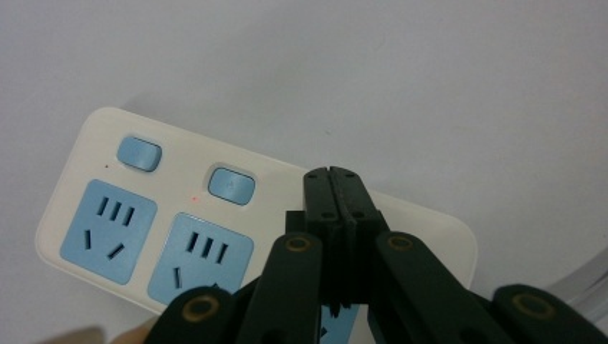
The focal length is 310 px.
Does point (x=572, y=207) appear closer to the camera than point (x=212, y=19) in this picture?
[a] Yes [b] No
a
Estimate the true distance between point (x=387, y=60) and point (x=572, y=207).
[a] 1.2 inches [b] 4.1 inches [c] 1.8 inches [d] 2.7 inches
b
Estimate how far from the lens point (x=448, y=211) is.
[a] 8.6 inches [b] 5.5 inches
b
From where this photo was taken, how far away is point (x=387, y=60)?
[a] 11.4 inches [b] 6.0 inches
b
